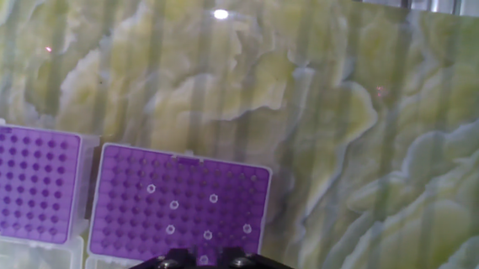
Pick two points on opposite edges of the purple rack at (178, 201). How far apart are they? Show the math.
Actual size ≈ 12.0 cm
Edge pixels: (95, 198), (263, 223)
Size in the image = √((263 − 95)² + (223 − 198)²) = 170 px
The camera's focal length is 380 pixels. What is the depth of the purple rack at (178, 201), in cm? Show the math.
Depth = focal length × actual size / size in the image = 380 × 12.0 / 170 = 26.8 cm
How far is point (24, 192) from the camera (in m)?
0.272
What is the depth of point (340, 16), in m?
0.309
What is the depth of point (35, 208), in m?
0.272
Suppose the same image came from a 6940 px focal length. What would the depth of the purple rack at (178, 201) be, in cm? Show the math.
Depth = focal length × actual size / size in the image = 6940 × 12.0 / 170 = 489.9 cm
